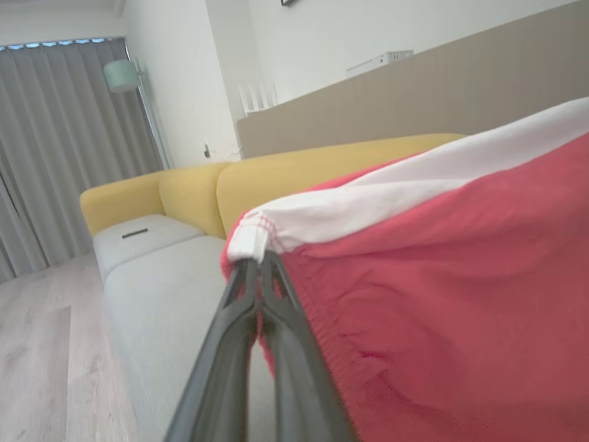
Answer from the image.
depth reading for the spot at pixel (320,124) (inches): 49.1
lens-to-spot at pixel (91,294) distance (inches): 74.5
distance camera to the spot at pixel (146,351) (inches): 25.4
distant one of the spot at pixel (56,270), the spot at pixel (396,45): spot at pixel (56,270)
the spot at pixel (375,99) depth (inches): 40.2
Euclidean distance the spot at pixel (56,270) to the spot at pixel (146,351) (inches): 109.2
